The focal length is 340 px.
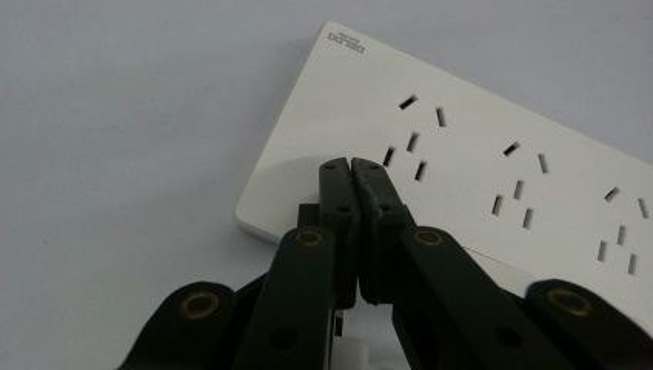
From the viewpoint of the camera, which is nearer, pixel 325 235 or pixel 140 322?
pixel 325 235

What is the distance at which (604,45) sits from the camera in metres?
0.174

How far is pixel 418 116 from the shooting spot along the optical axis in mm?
125

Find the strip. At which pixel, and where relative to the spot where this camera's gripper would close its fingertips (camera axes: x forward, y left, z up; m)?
[476, 168], offset (0.010, -0.046, 0.014)

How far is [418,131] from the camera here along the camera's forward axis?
4.88 inches

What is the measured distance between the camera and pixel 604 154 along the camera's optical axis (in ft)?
0.434

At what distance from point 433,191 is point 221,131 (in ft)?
0.289

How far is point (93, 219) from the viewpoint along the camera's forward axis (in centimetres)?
12.6

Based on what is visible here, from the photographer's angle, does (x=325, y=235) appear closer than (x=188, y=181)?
Yes

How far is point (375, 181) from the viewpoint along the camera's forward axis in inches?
3.50

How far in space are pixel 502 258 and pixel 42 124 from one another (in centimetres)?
18.2

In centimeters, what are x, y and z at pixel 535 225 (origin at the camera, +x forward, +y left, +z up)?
(12.2, -7.7, -1.5)

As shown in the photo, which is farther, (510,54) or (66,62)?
(510,54)

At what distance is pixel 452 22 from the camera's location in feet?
0.541

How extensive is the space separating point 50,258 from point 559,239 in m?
0.188

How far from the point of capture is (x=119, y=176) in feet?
0.429

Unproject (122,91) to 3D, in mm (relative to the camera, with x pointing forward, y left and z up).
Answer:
(138, 85, 39)

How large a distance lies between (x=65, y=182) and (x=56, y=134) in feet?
0.066
